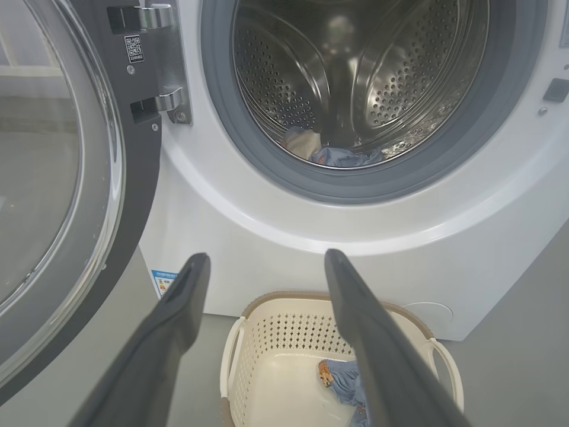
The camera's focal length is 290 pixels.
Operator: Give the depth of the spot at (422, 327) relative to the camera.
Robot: About 41.8 centimeters.
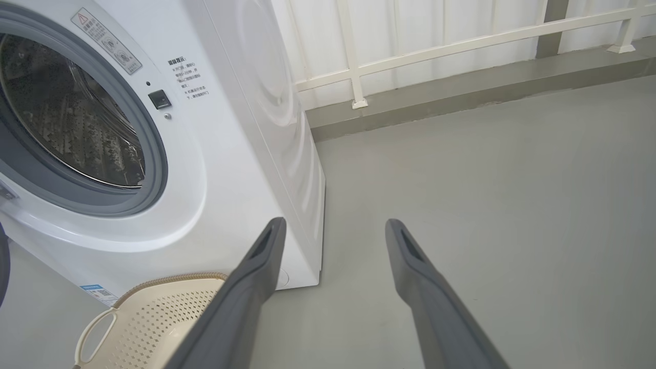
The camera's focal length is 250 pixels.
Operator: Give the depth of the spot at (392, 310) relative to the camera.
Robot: About 46.0 centimeters.
